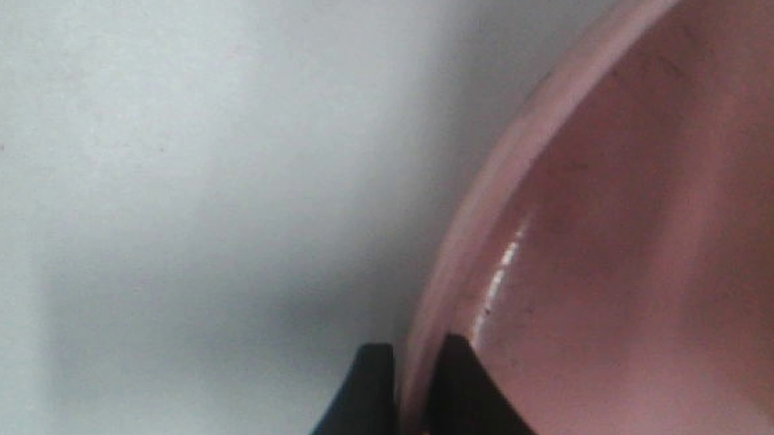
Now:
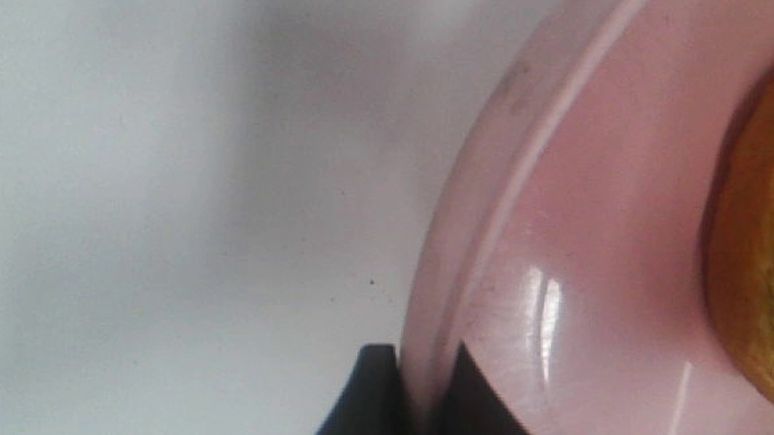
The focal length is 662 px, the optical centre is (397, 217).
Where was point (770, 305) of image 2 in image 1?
out of view
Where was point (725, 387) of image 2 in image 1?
out of view
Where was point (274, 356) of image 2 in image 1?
out of view
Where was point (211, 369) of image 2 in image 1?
out of view
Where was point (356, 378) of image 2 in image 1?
on the gripper
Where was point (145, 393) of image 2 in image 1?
out of view
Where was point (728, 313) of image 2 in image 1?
out of view
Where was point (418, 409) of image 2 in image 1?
on the gripper
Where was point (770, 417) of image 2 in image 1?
out of view
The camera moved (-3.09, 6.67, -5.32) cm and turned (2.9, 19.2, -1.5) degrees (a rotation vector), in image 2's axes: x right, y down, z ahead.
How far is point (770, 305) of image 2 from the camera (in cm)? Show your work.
In image 1: out of view, so can't triangulate
Depth ≈ 13.2 cm
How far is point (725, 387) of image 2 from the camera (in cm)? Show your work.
In image 1: out of view, so can't triangulate
Depth ≈ 15.1 cm
